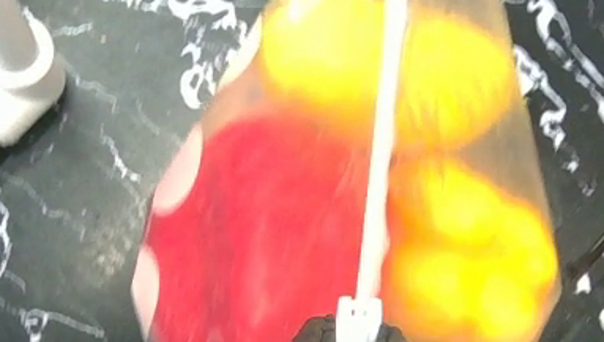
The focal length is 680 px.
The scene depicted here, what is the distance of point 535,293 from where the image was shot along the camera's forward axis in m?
0.206

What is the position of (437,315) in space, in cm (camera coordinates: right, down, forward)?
(4.0, 4.3, 19.6)

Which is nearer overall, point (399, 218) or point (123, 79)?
point (399, 218)

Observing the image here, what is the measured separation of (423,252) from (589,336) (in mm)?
249

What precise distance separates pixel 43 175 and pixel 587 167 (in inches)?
12.43

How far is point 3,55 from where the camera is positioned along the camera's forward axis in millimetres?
307

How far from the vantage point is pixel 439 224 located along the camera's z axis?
0.203 m

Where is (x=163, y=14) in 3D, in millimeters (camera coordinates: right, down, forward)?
(-75, -84, 397)

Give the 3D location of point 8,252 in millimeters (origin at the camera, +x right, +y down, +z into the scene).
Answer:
(-148, 42, 356)

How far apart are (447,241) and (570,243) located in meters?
0.236

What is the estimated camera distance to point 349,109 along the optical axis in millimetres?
212

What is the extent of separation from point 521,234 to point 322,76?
79 millimetres

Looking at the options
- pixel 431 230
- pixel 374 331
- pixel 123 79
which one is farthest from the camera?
pixel 123 79

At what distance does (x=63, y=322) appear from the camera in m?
0.352

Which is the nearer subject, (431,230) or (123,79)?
(431,230)

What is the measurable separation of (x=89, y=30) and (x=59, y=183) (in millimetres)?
85

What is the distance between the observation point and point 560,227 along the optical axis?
15.93 inches

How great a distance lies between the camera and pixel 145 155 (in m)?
0.377

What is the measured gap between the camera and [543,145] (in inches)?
16.31

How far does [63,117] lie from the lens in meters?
0.376

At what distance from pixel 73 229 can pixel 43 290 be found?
0.035 meters

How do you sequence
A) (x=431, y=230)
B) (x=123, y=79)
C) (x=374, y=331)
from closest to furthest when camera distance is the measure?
1. (x=374, y=331)
2. (x=431, y=230)
3. (x=123, y=79)
